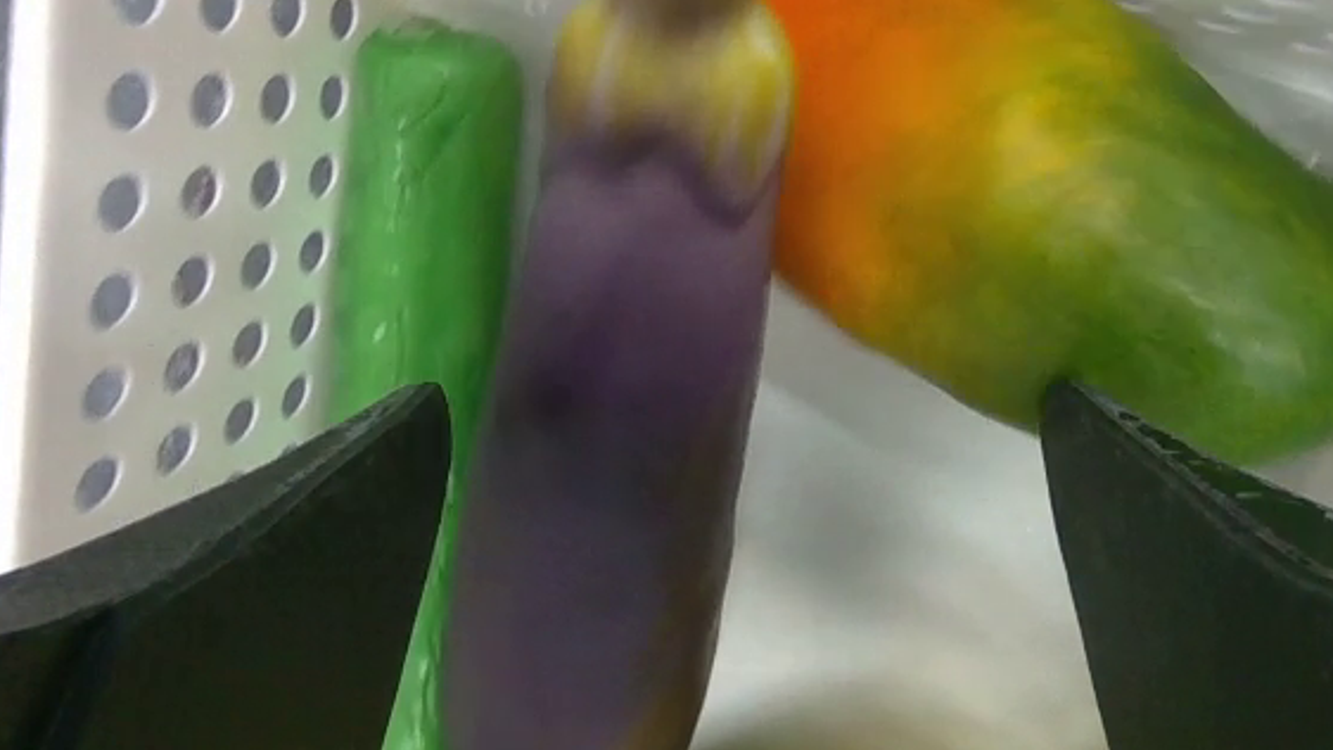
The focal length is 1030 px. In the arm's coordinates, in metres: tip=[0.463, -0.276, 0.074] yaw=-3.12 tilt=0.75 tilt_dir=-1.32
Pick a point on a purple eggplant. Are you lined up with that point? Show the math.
Purple eggplant: pixel (606, 471)
Going straight down, the gripper lands at: (745, 401)
Offset right in the image ≈ -0.014 m
Offset up in the image ≈ -0.004 m
Image right, in the arm's axes = (cos(yaw), sin(yaw)) = (cos(-3.12), sin(-3.12)) = (-1.000, -0.022)
Image up, in the arm's axes = (-sin(yaw), cos(yaw)) = (0.022, -1.000)
Move = offset right * image right + offset up * image up = -0.014 * (-1.000, -0.022) + (-0.004) * (0.022, -1.000) = (0.014, 0.004) m
Target = tip + move = (0.463, -0.276) + (0.014, 0.004) = (0.477, -0.272) m
Length of the move = sqrt(0.014^2 + 0.004^2) = 0.015 m
Lined up (within 0.02 m)? 0.015 < 0.02, so yes
